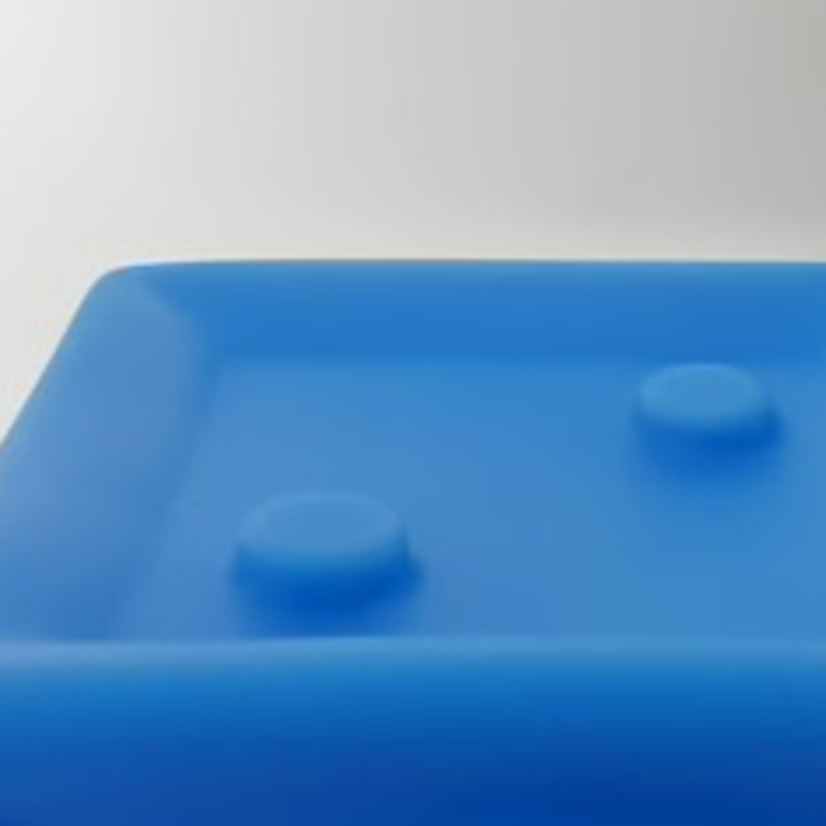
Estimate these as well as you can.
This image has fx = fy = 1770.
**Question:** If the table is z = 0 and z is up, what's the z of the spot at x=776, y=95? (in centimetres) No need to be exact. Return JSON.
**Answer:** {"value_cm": 0}

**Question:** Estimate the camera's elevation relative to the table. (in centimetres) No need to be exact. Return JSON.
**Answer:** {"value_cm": 21}

